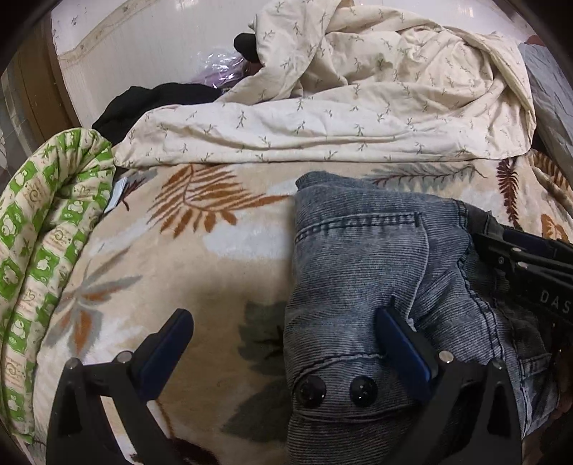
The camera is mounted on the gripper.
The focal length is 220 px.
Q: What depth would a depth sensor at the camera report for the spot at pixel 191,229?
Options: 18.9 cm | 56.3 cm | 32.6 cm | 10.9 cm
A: 18.9 cm
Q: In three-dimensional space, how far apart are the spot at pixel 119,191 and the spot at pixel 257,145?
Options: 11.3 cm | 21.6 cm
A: 21.6 cm
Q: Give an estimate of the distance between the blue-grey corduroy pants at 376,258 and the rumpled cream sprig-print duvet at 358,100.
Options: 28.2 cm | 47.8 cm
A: 28.2 cm
